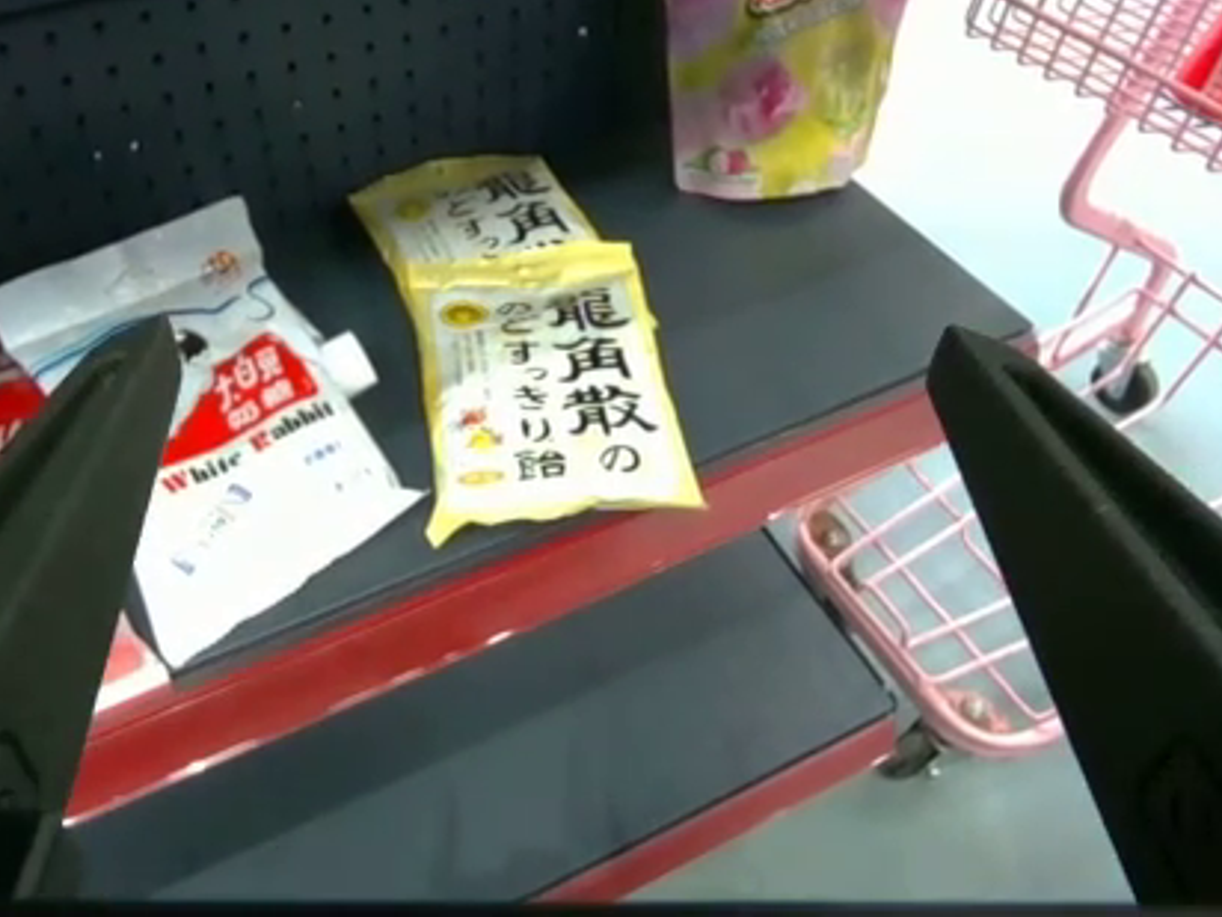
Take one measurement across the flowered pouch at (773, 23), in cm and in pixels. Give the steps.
True span ~ 15.2 cm
Endpoints: (666, 29), (900, 18)
Apparent span = sqrt((900 - 666)**2 + (29 - 18)**2) = 234 px
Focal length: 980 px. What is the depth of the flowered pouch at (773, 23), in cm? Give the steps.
Depth = focal length * true span / apparent span = 980 * 15.2 / 234 = 63.7 cm
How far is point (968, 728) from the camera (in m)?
0.800
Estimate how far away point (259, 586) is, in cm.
44.0
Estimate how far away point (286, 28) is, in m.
0.549
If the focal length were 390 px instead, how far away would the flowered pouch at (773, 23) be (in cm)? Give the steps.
Depth = focal length * true span / apparent span = 390 * 15.2 / 234 = 25.3 cm
